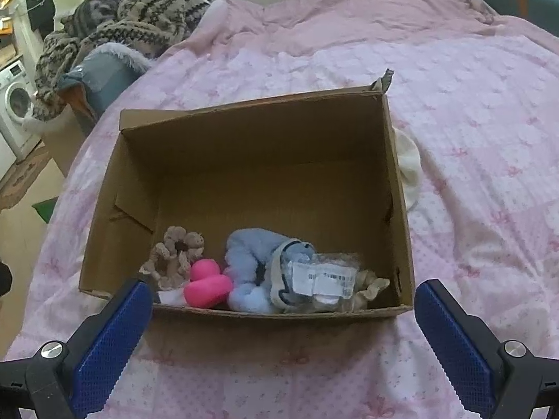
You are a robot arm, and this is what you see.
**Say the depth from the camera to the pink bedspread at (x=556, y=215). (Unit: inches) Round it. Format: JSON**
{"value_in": 11}

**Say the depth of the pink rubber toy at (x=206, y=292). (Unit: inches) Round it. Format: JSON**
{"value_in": 10}

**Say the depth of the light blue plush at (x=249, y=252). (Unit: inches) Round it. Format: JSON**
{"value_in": 12}

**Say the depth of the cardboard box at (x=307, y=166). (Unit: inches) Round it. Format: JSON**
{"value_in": 14}

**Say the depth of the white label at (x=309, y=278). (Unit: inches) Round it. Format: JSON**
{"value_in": 10}

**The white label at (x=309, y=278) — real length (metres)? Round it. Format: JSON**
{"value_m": 0.05}

